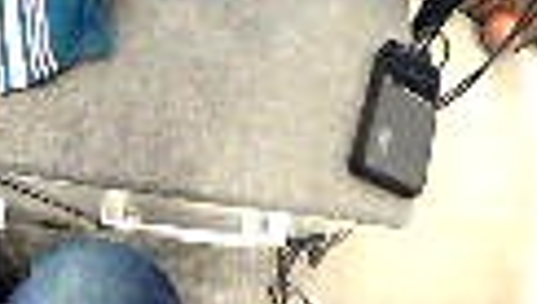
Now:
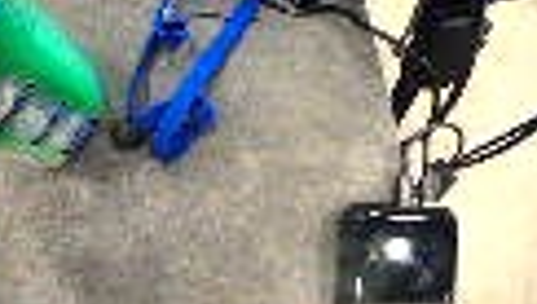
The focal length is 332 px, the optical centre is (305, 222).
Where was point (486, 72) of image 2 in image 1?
[452, 129]
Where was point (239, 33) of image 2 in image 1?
out of view
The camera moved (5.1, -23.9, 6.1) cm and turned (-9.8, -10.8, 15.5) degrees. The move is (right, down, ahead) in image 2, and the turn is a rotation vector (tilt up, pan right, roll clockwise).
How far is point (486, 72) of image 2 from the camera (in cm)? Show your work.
In image 1: (452, 129)
Lens distortion: too large to triangulate
Depth by eye: about 94.3 cm
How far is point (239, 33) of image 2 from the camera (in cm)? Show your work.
In image 1: out of view, so can't triangulate
Depth by eye: about 18.8 cm
